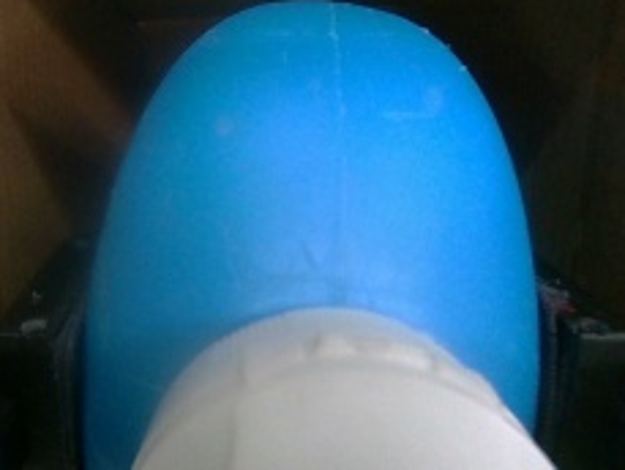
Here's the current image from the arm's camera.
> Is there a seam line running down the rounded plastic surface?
Yes, a faint seam runs down the middle of it.
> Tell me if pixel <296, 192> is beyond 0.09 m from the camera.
No.
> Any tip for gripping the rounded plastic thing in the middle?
Grip its sides evenly and gently.
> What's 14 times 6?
84
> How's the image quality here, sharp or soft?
It's soft and a bit grainy, with little fine detail.
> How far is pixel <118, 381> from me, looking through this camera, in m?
0.071 m.
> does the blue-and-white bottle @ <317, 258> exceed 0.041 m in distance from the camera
Yes.
